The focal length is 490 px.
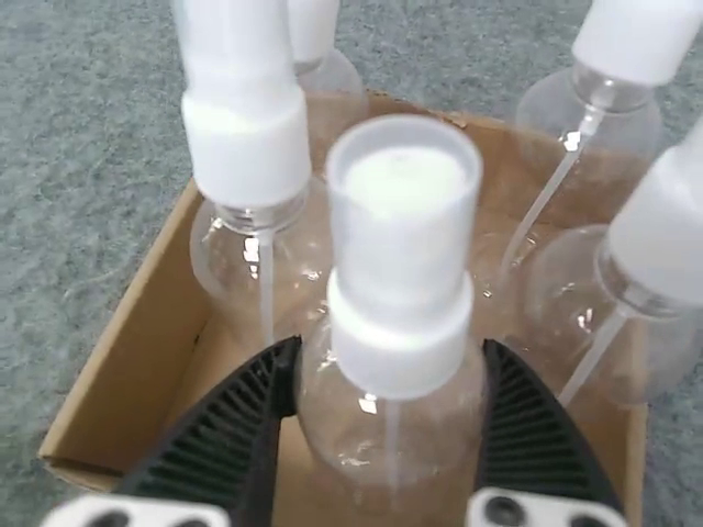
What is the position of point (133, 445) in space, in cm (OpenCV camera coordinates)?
(-8.6, 6.8, 18.7)

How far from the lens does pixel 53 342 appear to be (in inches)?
8.31

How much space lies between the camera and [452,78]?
29.2 centimetres

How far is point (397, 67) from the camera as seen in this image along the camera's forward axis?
29.8 cm

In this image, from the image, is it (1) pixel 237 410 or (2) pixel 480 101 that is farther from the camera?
(2) pixel 480 101

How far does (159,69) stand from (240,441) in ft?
0.874

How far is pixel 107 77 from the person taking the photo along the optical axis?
0.291 m

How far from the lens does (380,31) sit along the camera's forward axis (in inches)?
12.33

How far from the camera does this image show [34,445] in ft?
0.633

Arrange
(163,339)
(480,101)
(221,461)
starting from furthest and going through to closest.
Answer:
(480,101) > (163,339) > (221,461)

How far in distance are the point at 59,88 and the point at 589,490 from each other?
326mm

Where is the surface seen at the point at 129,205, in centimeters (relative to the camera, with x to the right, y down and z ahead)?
(-11.5, -2.9, 24.6)

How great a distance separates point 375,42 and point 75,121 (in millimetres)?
180

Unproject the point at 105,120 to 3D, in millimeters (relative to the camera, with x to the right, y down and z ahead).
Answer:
(-140, -79, 273)

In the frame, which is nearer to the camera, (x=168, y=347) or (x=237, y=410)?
(x=237, y=410)

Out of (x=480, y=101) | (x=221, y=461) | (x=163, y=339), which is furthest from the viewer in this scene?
(x=480, y=101)

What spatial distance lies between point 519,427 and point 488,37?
0.924 ft

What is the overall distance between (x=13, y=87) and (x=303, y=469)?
27.4 centimetres

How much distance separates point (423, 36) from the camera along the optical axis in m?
0.309

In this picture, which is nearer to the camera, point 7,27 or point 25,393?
point 25,393

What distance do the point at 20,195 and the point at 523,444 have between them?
263 mm

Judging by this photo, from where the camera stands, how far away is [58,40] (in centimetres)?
30.8

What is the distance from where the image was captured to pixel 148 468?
91 millimetres
